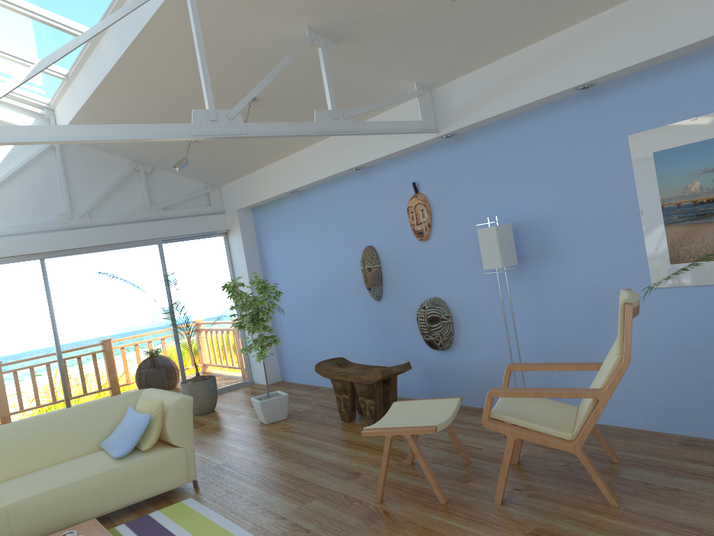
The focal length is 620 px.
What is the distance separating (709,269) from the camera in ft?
11.4

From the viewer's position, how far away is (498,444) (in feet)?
13.6

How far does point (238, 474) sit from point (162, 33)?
3.20 metres

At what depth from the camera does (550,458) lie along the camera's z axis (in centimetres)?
376

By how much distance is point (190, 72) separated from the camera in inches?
194

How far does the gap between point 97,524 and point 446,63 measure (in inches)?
142

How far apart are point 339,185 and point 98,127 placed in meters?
3.16

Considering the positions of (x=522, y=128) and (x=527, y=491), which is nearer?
(x=527, y=491)

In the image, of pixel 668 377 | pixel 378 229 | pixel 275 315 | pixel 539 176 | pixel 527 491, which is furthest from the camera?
pixel 275 315

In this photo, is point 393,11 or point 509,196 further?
point 509,196

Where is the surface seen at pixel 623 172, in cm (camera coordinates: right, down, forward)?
(164, -59, 381)

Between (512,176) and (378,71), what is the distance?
49.2 inches

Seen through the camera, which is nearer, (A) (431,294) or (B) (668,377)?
(B) (668,377)

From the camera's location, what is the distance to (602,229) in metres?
3.98

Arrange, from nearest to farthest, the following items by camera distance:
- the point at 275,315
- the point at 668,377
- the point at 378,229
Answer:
the point at 668,377 → the point at 378,229 → the point at 275,315

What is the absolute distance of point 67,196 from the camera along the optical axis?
6.81 meters

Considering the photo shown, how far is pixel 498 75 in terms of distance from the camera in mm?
4205

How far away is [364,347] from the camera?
246 inches

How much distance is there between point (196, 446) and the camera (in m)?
5.41

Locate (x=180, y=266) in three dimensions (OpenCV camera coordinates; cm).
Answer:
(-216, -2, 759)

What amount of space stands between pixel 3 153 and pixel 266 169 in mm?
2749

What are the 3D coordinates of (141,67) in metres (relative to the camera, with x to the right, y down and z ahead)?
(-1.73, -1.61, 4.96)

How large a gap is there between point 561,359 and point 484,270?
2.94ft
